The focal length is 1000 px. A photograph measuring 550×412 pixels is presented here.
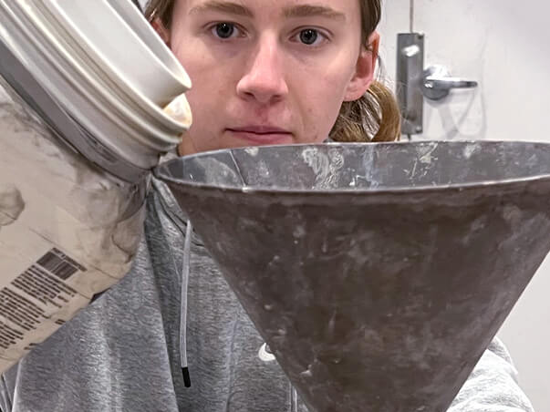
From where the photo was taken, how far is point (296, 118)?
0.99 meters

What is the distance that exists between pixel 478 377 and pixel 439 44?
192 centimetres

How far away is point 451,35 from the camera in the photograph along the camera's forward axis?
2768 millimetres

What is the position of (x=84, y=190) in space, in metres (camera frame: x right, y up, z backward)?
(-0.12, 0.01, -0.61)

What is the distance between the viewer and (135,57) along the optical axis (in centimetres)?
61

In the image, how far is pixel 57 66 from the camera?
57cm

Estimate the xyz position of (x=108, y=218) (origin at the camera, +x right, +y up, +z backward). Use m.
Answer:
(-0.11, -0.01, -0.62)

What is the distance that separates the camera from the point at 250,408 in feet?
3.37

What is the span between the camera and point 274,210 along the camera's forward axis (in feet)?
1.87

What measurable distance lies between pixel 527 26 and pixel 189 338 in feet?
6.33

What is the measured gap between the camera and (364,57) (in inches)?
44.5

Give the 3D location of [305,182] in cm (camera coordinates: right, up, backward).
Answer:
(2, 2, -75)

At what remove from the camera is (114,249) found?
0.64 metres

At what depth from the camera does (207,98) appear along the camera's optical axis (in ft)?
3.26

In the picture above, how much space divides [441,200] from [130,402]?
56 centimetres

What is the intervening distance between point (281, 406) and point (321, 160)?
0.37 meters

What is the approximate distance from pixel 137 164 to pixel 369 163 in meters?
0.22

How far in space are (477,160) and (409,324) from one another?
186 mm
